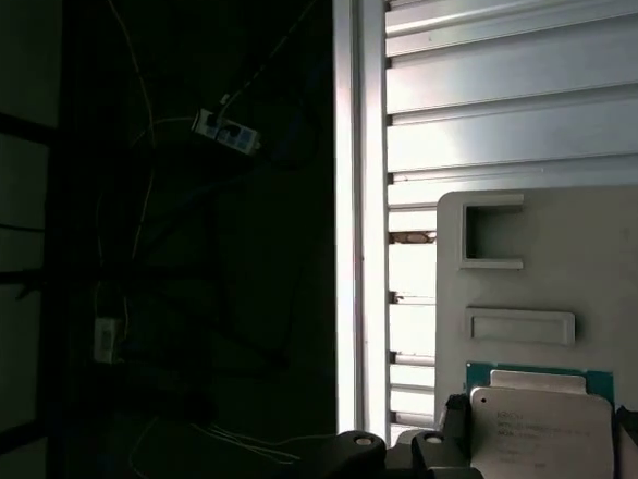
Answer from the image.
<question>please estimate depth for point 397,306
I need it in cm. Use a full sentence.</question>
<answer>The scene depth at point 397,306 is 25.4 cm.</answer>
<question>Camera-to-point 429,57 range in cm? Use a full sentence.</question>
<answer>The camera sees point 429,57 at a depth of 25.3 cm.</answer>
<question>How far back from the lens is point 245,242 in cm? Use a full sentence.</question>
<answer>The camera sees point 245,242 at a depth of 115.6 cm.</answer>
